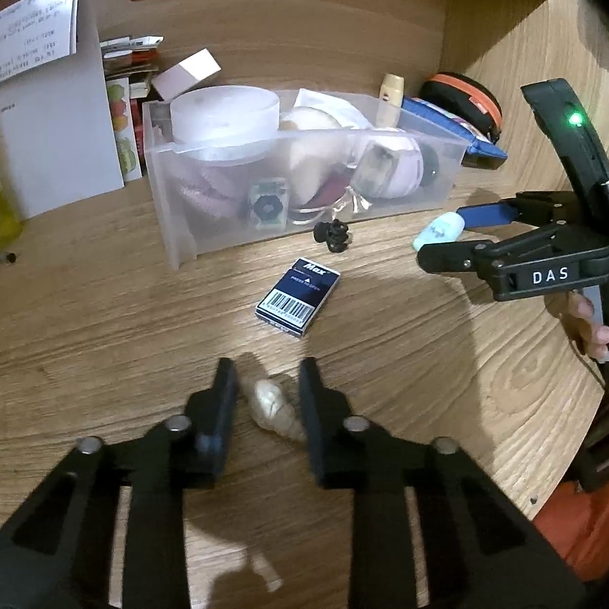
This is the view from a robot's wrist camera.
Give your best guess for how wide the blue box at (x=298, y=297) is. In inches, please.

1.1 in.

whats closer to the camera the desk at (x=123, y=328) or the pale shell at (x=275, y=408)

The pale shell.

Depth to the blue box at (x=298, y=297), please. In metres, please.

0.154 m.

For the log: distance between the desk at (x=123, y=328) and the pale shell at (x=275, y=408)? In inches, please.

3.6 in.

